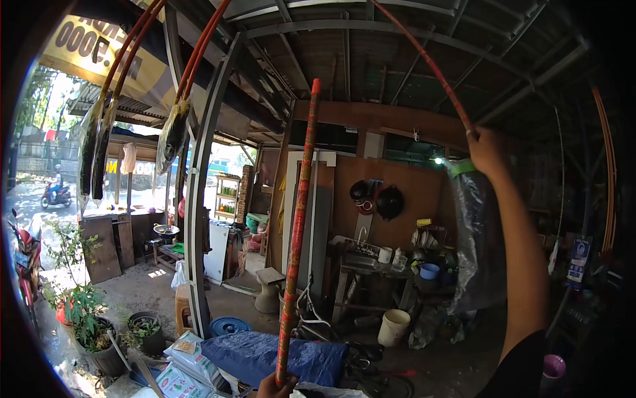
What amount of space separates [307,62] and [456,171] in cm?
197.8

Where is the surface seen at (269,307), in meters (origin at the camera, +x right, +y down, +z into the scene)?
(-0.590, 1.245, 2.115)

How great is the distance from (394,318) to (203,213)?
1998 mm

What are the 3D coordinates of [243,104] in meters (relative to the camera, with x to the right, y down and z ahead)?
(-0.692, -0.883, 1.613)

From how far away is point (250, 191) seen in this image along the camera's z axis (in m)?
5.479

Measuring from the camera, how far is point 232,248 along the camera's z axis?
9.427 feet

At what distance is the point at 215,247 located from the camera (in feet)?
9.208

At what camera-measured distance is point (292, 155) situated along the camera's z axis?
102.21 inches

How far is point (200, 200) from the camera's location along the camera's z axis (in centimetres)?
109.5

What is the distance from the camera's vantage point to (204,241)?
1177 millimetres

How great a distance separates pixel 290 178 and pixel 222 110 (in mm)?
1289

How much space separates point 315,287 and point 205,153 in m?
1.912

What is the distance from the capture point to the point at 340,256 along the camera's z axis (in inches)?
96.68

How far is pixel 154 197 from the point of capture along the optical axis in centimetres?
306.2

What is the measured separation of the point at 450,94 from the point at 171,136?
0.689 meters

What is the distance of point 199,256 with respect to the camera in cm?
109.7

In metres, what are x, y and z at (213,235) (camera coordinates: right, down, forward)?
(-1.629, 0.528, 2.826)

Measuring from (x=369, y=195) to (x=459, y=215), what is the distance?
2185 millimetres
